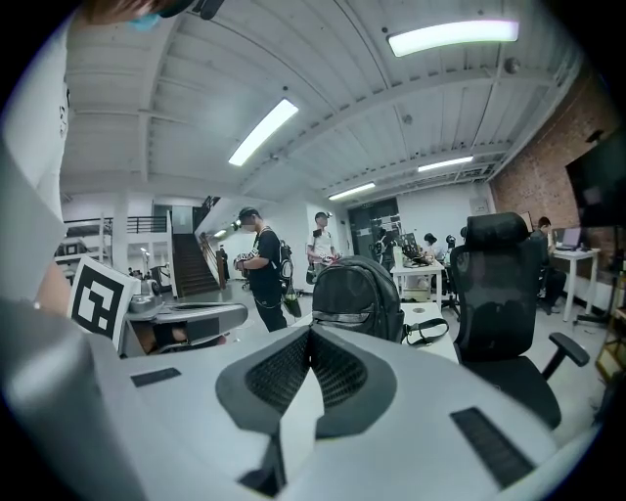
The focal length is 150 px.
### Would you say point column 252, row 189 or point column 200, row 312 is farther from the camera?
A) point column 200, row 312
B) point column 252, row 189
B) point column 252, row 189

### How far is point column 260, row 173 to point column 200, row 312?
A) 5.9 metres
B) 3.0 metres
B) 3.0 metres

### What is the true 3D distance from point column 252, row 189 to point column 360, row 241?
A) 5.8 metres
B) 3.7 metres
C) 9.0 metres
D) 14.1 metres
B) 3.7 metres

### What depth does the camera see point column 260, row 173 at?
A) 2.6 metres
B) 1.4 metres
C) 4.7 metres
A) 2.6 metres

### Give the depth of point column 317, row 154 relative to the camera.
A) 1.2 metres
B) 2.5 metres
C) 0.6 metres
B) 2.5 metres

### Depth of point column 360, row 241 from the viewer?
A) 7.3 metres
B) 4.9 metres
B) 4.9 metres

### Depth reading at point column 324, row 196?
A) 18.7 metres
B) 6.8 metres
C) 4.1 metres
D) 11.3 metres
C) 4.1 metres

